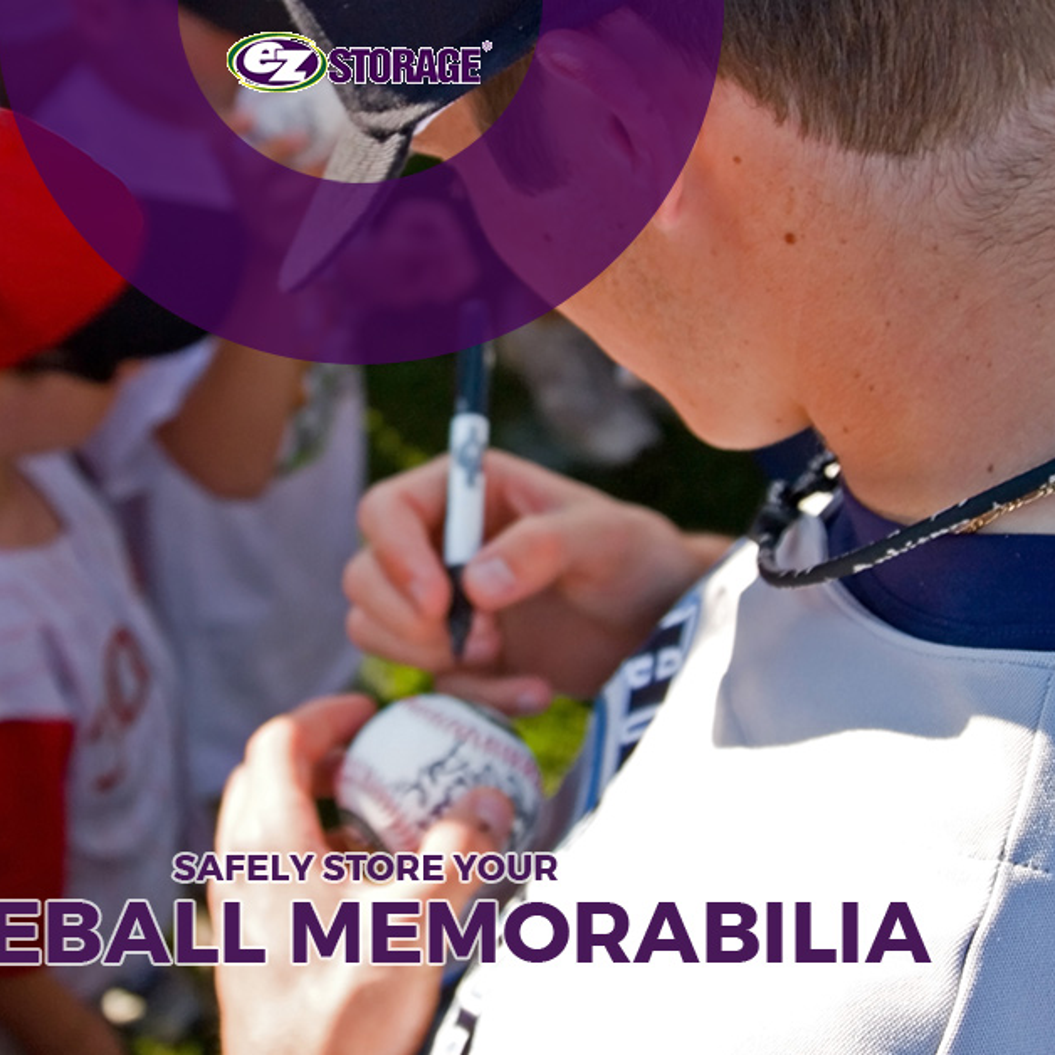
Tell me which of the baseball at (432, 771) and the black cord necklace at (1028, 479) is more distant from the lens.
That would be the baseball.
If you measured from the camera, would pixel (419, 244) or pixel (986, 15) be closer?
Pixel (986, 15).
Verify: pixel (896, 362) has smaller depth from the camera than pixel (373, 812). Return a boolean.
True
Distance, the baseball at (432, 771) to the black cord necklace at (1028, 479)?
approx 0.250 m
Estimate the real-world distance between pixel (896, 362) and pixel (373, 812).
Around 0.264 m.
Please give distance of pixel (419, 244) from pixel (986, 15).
I get 0.250 m.
